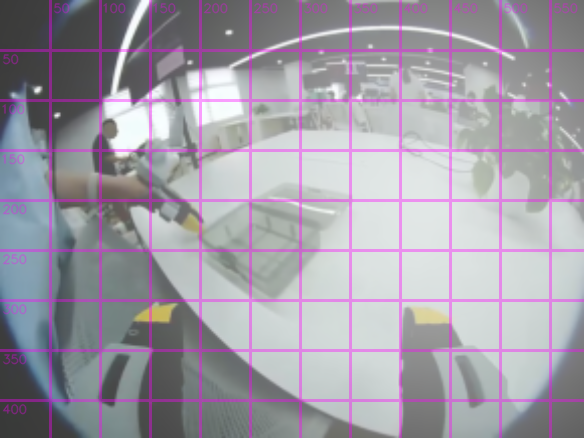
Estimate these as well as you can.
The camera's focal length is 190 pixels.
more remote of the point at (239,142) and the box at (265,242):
point at (239,142)
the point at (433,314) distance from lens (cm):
8
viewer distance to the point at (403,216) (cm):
32
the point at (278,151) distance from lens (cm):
83
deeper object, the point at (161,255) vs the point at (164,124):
point at (164,124)
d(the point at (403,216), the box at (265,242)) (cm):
26
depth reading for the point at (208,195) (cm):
53
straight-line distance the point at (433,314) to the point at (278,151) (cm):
85
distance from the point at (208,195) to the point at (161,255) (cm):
25
